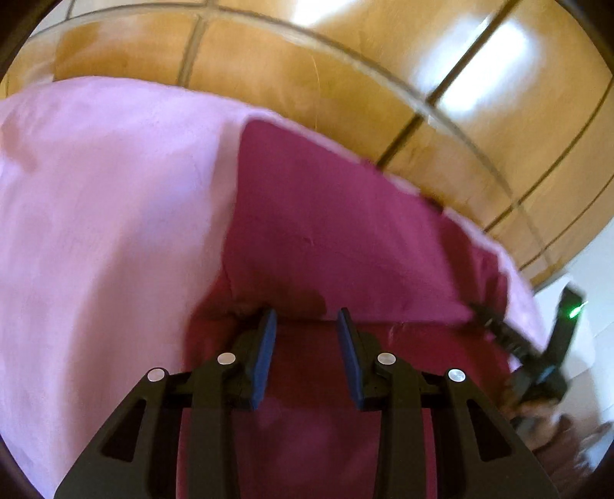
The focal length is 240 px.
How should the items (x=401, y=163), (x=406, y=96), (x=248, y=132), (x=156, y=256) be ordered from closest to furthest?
(x=156, y=256), (x=248, y=132), (x=406, y=96), (x=401, y=163)

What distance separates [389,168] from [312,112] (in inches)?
6.70

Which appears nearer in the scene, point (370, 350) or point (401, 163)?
point (370, 350)

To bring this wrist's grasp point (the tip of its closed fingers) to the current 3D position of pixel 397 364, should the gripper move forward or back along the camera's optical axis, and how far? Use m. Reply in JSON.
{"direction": "back", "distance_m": 0.058}

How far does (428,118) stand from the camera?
12.38 inches

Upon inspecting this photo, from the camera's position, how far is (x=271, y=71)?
0.852 feet

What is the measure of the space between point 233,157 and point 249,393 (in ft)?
0.617

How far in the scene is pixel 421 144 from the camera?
0.351 meters

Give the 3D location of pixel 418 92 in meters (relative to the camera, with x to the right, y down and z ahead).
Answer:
(0.176, -0.257, 0.282)

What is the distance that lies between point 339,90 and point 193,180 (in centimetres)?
26.3

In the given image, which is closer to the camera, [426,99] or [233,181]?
[233,181]

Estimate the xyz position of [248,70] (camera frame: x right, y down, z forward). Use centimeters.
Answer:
(-8.4, -26.0, 25.5)

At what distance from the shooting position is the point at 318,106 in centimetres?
30.7

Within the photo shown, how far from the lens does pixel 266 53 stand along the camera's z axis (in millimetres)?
237

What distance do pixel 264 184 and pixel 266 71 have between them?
24.7 centimetres

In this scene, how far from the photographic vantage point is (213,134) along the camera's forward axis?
0.648 ft

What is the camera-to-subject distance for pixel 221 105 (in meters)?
0.238

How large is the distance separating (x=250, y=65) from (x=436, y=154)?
34.9 cm

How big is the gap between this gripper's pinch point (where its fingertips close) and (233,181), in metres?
0.117

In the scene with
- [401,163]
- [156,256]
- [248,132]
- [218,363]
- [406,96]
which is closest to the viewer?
[218,363]

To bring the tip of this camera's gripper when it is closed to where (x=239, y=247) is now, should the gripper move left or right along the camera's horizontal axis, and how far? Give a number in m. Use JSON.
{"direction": "left", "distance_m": 0.036}

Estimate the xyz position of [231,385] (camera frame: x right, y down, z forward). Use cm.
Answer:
(-2.5, 4.3, 6.6)

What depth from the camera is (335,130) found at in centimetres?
33.9

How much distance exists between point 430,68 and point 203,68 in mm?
341

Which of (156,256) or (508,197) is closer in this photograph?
(156,256)

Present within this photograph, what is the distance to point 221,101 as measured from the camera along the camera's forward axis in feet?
0.807

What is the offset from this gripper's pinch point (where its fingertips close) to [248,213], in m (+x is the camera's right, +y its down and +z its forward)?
(-0.033, -0.058, 0.001)
